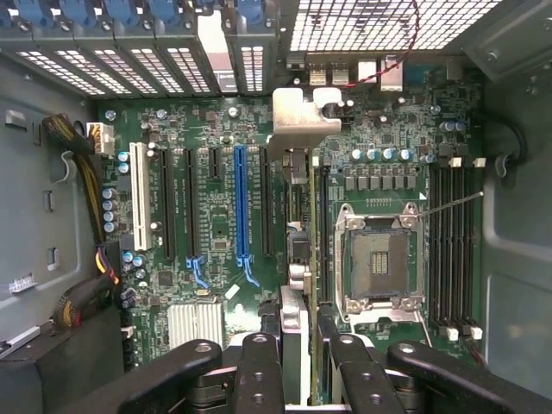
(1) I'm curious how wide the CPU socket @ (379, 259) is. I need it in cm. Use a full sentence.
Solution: The width of the CPU socket @ (379, 259) is 7.7 centimetres.
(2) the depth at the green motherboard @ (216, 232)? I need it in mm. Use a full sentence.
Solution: Looking through the camera, the green motherboard @ (216, 232) is about 285 millimetres away.
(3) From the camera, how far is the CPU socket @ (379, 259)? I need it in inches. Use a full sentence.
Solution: Relative to the camera, the CPU socket @ (379, 259) sits at a depth of 11.4 inches.
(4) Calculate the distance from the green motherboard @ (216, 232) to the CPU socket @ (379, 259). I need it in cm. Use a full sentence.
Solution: The green motherboard @ (216, 232) and the CPU socket @ (379, 259) are 14.0 centimetres apart.
